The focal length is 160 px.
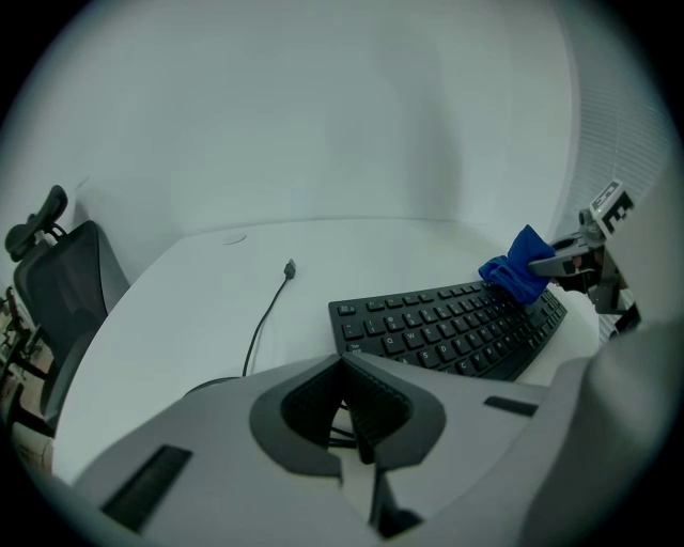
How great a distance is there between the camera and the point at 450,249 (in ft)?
1.049

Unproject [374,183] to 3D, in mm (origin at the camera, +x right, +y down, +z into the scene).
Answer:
(85, -254, 409)

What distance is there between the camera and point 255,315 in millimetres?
164

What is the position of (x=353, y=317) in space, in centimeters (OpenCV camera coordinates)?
(0.8, 3.9, 13.9)

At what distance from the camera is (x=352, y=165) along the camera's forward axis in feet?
1.210

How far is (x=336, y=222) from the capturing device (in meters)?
0.408

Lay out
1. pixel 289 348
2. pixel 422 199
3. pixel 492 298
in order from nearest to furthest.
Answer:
1. pixel 289 348
2. pixel 492 298
3. pixel 422 199

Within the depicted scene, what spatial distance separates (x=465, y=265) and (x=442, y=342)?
22.1 centimetres

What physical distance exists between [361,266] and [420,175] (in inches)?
15.61

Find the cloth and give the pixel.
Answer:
(517, 272)

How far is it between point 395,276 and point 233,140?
454mm

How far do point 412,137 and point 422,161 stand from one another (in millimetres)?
80

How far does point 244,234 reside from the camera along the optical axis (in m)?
0.344

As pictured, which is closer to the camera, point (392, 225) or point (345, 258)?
point (345, 258)

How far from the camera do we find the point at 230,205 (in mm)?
342

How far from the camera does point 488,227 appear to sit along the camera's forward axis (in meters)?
0.545

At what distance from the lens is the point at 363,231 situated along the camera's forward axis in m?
0.369

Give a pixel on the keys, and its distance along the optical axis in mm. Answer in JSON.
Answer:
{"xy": [449, 329], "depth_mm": 132}

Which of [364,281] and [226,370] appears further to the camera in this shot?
[364,281]
